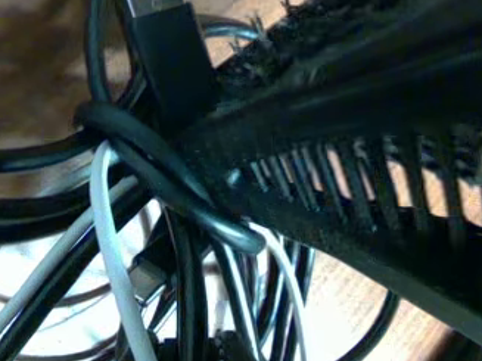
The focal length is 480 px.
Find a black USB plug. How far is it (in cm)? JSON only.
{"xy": [164, 24], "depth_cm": 10.6}
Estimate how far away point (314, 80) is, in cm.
6.3
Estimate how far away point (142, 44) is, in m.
0.106
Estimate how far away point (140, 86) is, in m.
0.114
